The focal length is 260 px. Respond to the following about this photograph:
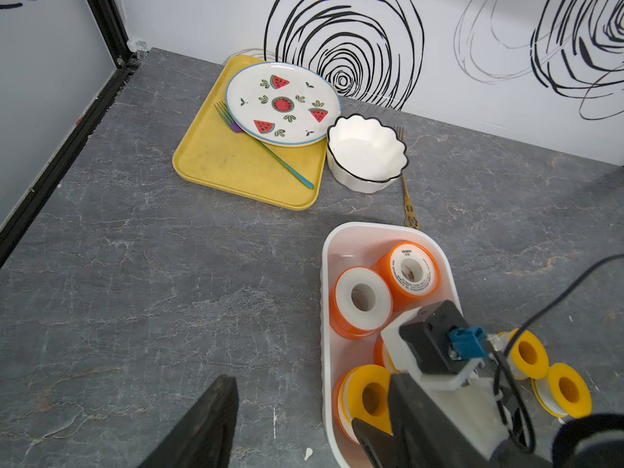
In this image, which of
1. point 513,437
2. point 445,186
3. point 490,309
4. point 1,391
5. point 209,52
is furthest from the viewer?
point 209,52

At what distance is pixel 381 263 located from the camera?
338mm

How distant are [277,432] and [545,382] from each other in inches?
13.25

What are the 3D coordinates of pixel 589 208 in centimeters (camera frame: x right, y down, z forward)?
(57.3, -5.0, 54.0)

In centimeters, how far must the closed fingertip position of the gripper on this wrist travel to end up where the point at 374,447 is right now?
13.8

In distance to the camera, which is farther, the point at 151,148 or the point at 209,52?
the point at 209,52

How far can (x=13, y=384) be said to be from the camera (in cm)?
25.2

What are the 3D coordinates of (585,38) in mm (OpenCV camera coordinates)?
(488, -327, 470)

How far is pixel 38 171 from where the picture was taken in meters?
0.399

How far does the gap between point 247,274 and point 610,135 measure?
85.6 cm

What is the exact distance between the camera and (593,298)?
17.11 inches

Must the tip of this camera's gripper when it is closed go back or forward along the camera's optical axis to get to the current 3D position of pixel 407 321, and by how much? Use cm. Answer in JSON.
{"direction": "forward", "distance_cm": 8.7}

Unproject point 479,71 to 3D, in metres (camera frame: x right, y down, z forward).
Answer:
(0.334, -0.303, 0.524)

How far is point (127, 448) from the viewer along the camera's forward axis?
24.6cm

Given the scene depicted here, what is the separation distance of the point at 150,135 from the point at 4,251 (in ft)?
0.741

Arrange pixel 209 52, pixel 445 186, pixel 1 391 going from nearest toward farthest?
1. pixel 1 391
2. pixel 445 186
3. pixel 209 52

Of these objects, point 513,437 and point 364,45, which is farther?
point 364,45

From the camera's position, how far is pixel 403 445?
0.081 meters

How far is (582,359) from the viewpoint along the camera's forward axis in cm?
37.9

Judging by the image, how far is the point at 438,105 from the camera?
0.582m

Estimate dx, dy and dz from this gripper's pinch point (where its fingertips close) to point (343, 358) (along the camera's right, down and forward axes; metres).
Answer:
(0.038, 0.090, 0.219)

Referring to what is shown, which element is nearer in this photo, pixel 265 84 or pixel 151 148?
pixel 151 148

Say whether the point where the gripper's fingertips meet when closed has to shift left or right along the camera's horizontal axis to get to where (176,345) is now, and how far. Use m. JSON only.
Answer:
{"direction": "left", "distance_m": 0.151}

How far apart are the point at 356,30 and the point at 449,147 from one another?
280 mm

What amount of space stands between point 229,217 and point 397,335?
0.280 meters

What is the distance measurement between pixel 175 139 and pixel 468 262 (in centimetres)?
50.4

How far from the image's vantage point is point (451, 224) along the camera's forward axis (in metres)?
0.449
